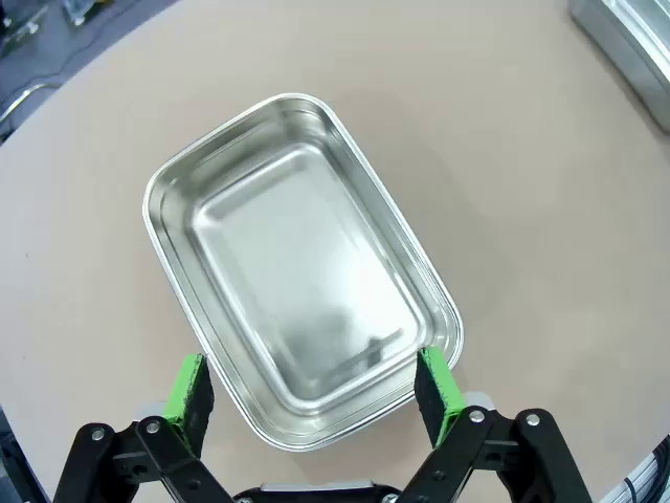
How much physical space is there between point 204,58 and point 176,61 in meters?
0.028

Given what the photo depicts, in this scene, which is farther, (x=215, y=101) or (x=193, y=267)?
(x=215, y=101)

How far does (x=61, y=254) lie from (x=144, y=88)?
0.526ft

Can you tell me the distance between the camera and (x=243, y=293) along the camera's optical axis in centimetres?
25.4

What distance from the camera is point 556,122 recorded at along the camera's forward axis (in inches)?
10.06

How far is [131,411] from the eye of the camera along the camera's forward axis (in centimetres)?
24.9

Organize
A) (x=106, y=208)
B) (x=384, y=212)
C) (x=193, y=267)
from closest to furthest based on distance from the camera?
(x=384, y=212), (x=193, y=267), (x=106, y=208)

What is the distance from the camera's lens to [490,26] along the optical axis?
269 millimetres

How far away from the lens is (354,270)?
0.251 m

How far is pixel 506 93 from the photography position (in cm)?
26.1

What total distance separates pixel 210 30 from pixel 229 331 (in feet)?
0.838

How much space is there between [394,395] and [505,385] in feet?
0.275

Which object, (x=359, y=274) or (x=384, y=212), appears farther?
(x=359, y=274)

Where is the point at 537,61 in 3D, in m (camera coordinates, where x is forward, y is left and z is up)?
(0.263, -0.172, 0.166)

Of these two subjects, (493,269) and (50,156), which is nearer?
(493,269)

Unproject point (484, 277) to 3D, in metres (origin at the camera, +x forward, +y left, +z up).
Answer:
(0.246, -0.101, -0.014)

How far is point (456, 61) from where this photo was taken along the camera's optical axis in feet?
0.873

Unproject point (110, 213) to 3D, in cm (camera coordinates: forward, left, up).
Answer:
(26.8, 18.1, 3.5)

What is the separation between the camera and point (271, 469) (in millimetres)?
239

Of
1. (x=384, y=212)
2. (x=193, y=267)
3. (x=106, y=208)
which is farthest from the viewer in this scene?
(x=106, y=208)

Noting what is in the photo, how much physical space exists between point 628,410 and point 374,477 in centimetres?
21.4

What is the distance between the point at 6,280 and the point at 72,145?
148mm

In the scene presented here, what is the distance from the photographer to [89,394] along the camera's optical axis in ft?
0.827
